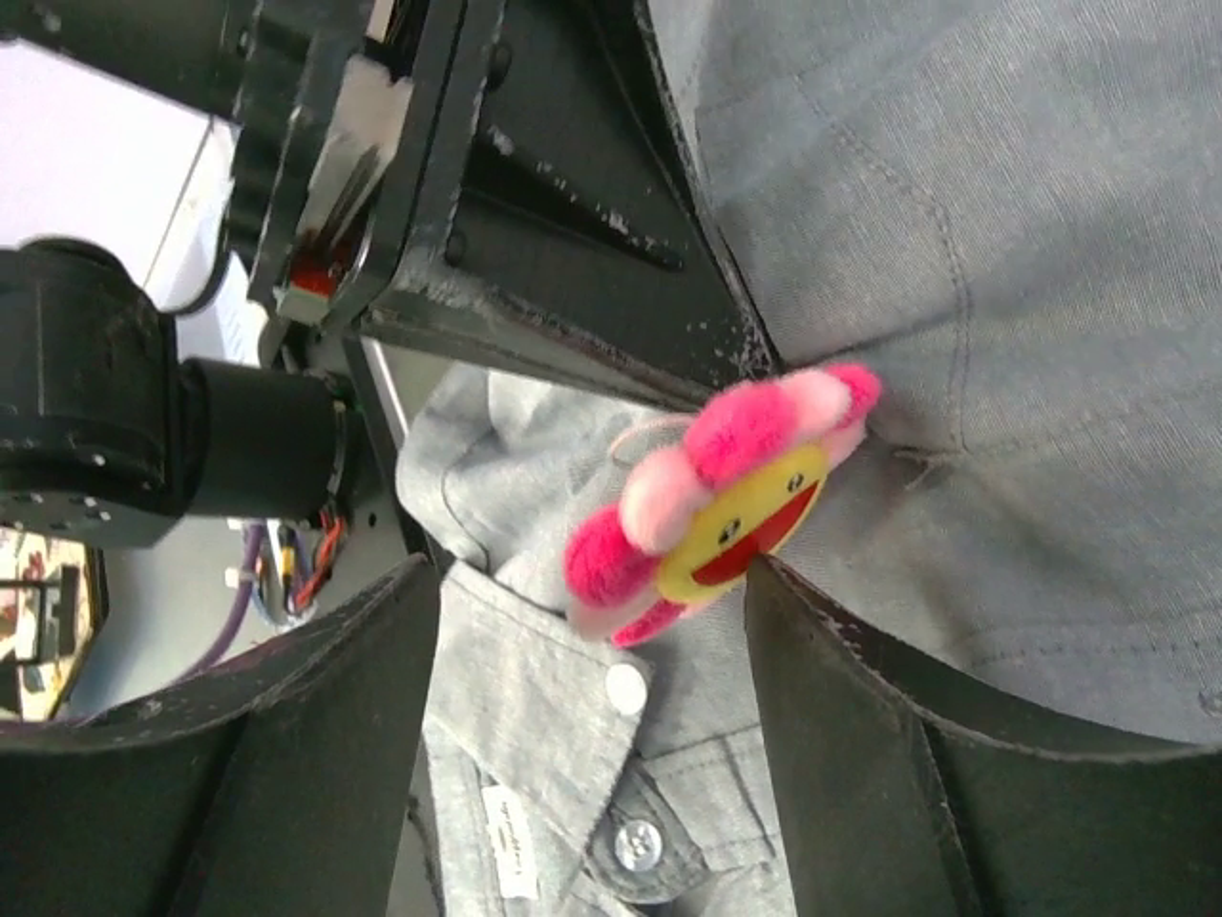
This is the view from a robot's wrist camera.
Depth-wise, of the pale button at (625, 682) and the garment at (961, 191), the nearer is the garment.
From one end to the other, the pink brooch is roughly 7.5 cm.
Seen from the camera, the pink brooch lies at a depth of 13.0 cm.
